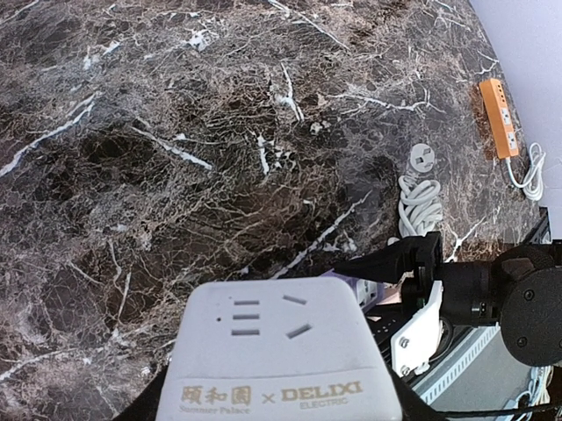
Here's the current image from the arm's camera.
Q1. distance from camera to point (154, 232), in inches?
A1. 10.0 inches

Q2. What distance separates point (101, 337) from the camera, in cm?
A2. 22.9 centimeters

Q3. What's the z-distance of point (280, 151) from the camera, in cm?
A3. 30.2 centimeters

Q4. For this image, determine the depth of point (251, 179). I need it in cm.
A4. 28.9 centimeters

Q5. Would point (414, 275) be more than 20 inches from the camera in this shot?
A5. No

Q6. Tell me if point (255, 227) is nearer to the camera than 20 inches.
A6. Yes

